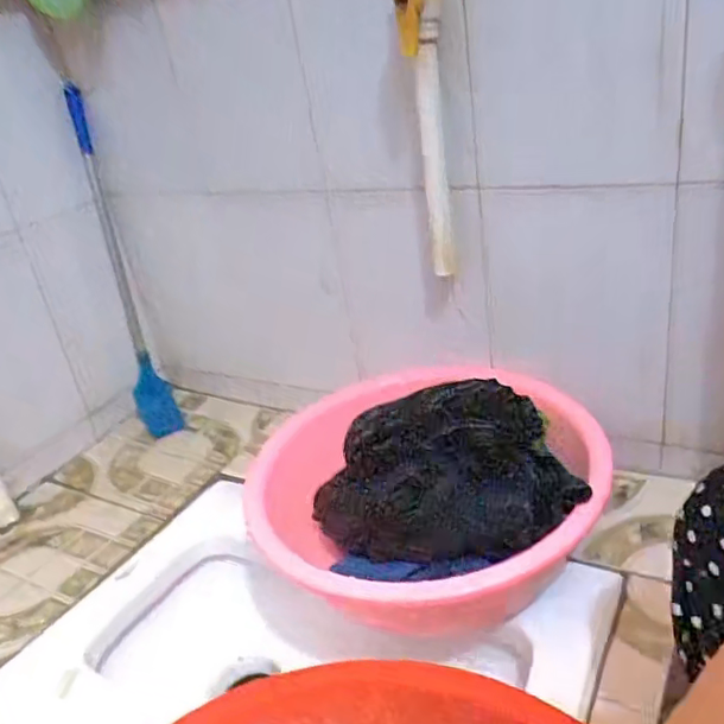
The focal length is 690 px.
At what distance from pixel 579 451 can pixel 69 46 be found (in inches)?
32.96

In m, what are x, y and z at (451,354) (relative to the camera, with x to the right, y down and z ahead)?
(0.141, -0.012, 1.088)

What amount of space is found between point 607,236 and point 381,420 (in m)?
0.373

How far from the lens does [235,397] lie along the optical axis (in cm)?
118.1

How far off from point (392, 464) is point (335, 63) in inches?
19.30

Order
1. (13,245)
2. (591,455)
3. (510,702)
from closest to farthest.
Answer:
1. (510,702)
2. (591,455)
3. (13,245)

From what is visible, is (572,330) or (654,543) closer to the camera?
(654,543)

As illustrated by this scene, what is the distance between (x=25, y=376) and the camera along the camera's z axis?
1.109 metres

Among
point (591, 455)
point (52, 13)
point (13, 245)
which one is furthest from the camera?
point (13, 245)

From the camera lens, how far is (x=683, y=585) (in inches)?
17.55

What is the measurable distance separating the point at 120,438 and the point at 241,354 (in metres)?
0.230

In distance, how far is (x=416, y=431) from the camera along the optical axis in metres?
0.713

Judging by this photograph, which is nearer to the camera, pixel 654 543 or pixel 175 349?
pixel 654 543

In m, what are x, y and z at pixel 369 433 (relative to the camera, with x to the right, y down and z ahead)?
(0.008, 0.075, 0.720)

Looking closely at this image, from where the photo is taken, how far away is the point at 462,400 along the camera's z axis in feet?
2.325

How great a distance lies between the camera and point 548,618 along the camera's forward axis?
73.1cm

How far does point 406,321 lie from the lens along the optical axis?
1.024m

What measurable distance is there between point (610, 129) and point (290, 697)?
561 millimetres

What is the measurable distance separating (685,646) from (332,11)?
2.211ft

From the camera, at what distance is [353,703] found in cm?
49.0

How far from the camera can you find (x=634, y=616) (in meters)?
0.643

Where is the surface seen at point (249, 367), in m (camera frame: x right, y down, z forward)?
(-0.186, 0.009, 1.146)

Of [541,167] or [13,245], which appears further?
[13,245]
